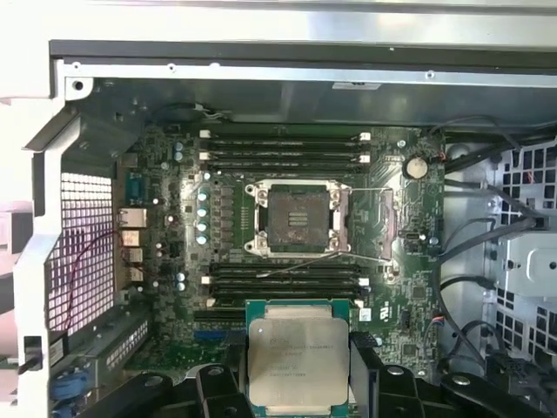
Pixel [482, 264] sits 35.7 cm from the camera.
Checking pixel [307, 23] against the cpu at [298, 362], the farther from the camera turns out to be pixel [307, 23].
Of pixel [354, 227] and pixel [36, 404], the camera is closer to pixel [36, 404].
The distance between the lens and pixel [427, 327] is 33.0 cm.
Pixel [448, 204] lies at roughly 35.4 cm from the camera.
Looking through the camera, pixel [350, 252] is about 34.0 cm away.
